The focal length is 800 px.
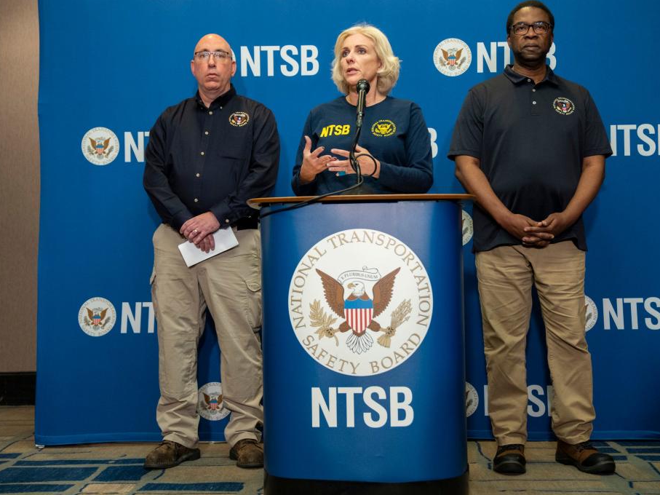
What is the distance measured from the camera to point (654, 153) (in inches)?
139

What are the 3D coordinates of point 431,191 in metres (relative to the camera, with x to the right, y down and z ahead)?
(0.47, -0.26, 3.71)

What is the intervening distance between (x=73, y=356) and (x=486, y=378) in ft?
6.21

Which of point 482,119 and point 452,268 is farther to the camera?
point 482,119

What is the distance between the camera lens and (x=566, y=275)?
3.15 meters

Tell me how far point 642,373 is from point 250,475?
179 centimetres

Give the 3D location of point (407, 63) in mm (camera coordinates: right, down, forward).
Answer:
(356, -849, 3651)

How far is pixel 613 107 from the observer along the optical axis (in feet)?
11.7

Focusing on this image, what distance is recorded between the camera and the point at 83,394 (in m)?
3.69

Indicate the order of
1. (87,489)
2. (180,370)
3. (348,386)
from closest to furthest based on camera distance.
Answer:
(348,386) → (87,489) → (180,370)

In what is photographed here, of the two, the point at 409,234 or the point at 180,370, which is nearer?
the point at 409,234

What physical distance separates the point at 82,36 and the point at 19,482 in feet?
6.52

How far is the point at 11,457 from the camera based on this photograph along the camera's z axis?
3409 mm

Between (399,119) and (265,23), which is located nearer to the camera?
(399,119)

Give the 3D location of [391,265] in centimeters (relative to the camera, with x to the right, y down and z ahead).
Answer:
(17, 5, 227)

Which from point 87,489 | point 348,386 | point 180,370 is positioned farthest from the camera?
point 180,370

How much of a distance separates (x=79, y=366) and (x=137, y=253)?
578 millimetres

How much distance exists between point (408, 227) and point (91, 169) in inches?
77.4

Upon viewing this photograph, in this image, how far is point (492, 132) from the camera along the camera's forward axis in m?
3.21

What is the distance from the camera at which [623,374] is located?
11.6ft

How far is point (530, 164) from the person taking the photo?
313 centimetres

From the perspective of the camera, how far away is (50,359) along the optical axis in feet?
12.1

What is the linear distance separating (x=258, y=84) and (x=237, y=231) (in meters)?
0.75
